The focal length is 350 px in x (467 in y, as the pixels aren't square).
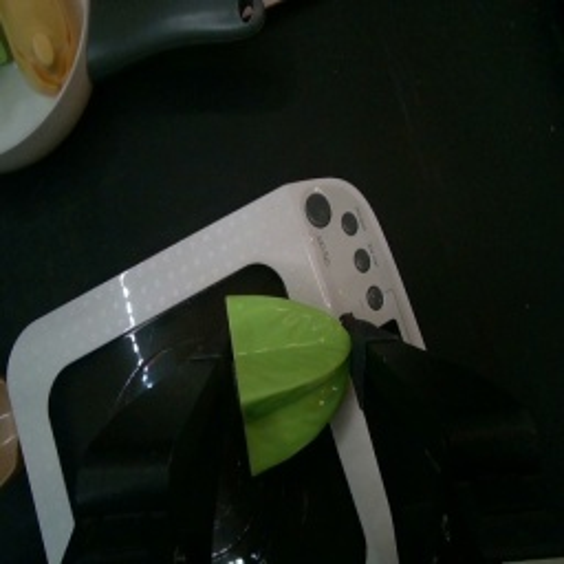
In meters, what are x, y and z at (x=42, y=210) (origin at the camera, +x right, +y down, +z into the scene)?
(-0.137, -0.032, 0.194)

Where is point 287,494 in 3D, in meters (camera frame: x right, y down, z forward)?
(0.002, 0.072, 0.157)

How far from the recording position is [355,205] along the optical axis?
0.17m

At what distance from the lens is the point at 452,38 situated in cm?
20.4

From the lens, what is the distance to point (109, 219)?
19.4cm

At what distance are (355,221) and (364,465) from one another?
3.39 inches

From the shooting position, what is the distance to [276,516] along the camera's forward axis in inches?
6.15

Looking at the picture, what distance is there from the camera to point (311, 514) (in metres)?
0.16

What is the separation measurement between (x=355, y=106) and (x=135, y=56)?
0.402 feet

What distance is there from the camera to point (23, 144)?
16.9 centimetres

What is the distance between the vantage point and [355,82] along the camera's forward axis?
20.2cm

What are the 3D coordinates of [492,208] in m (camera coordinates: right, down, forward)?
(0.120, -0.033, 0.196)

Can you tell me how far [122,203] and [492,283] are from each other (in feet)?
0.69

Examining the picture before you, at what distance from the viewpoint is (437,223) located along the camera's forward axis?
19.5 centimetres

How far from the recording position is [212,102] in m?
0.20

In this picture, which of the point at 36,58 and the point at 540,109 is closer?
the point at 36,58

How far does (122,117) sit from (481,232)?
21.2 cm

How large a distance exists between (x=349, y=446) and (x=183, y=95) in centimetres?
16.9

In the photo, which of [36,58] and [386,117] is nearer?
[36,58]

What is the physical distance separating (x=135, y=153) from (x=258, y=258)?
0.305ft
